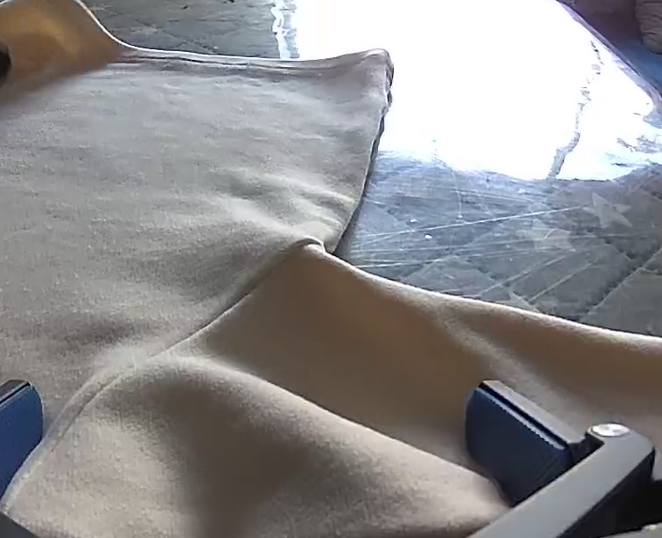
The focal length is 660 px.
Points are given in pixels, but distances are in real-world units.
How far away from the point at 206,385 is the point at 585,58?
386 millimetres

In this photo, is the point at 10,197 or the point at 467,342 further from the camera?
the point at 10,197

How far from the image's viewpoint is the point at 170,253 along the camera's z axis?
0.198 metres

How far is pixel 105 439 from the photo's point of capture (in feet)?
0.433

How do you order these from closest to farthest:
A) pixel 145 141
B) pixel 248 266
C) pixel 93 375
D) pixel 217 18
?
pixel 93 375, pixel 248 266, pixel 145 141, pixel 217 18

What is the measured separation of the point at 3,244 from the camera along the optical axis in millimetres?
202

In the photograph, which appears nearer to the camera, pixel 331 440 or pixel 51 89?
pixel 331 440

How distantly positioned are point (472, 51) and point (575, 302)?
265 millimetres

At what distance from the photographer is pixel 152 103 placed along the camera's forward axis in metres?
0.302

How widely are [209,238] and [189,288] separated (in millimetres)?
26

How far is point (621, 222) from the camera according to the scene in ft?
0.779

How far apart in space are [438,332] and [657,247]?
0.379ft

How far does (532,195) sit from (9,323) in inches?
7.65

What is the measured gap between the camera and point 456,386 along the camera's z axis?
0.160 m

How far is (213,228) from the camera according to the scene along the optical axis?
0.208 metres

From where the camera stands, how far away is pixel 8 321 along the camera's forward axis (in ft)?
0.560

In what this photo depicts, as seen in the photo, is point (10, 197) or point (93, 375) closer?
point (93, 375)

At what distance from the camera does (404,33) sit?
1.437ft

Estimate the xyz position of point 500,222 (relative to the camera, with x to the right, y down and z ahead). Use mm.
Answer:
(62, -16, 233)

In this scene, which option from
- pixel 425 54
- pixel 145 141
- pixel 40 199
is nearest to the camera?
pixel 40 199

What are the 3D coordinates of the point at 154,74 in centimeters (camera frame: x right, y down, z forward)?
(-9.5, -10.7, 33.9)

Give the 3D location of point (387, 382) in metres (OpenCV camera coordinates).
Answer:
(0.014, 0.028, 0.162)

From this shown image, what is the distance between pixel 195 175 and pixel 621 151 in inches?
7.87
